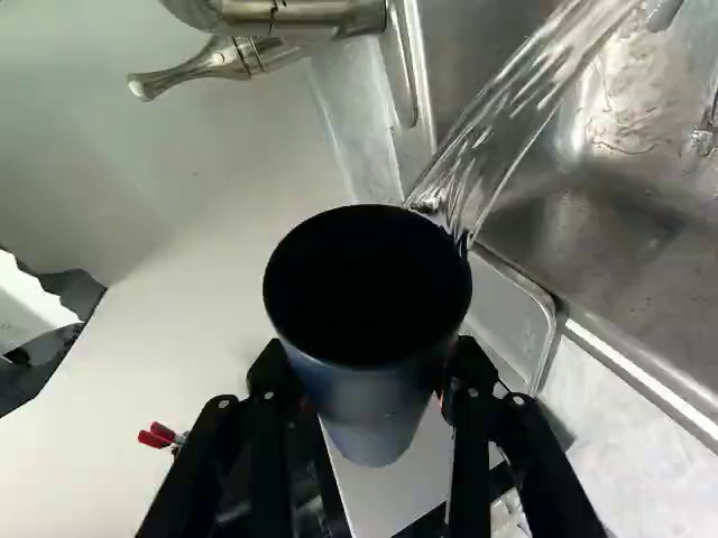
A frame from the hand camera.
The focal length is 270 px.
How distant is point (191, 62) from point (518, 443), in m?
0.387

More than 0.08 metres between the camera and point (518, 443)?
yes

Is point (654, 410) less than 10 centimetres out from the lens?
no

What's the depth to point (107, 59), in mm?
301

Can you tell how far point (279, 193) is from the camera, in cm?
45.2

